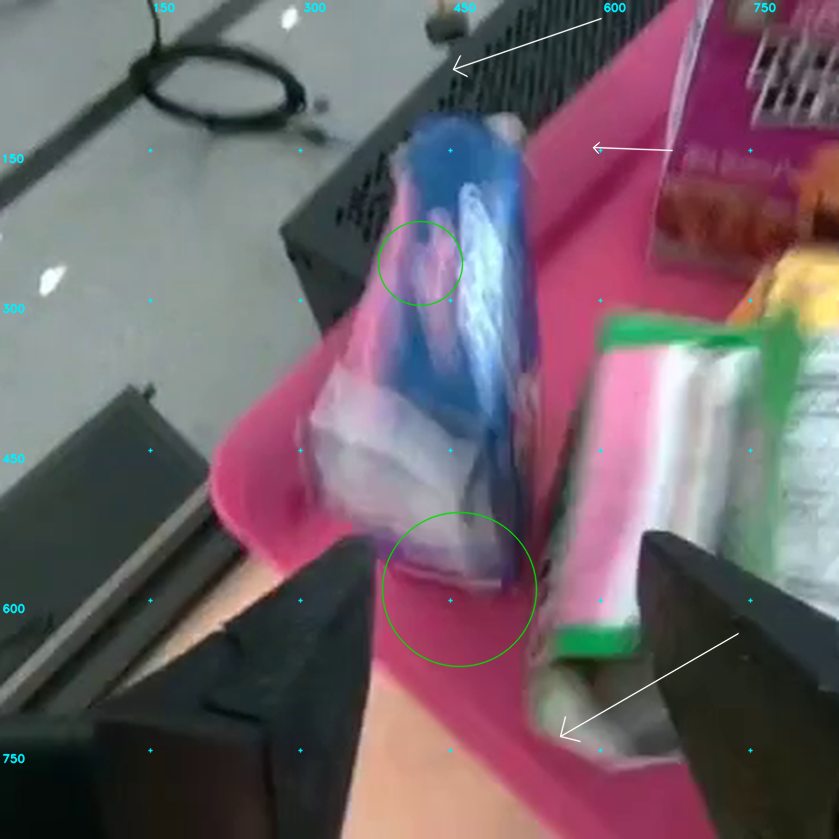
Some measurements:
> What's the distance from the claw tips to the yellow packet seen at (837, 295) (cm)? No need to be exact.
13 centimeters.
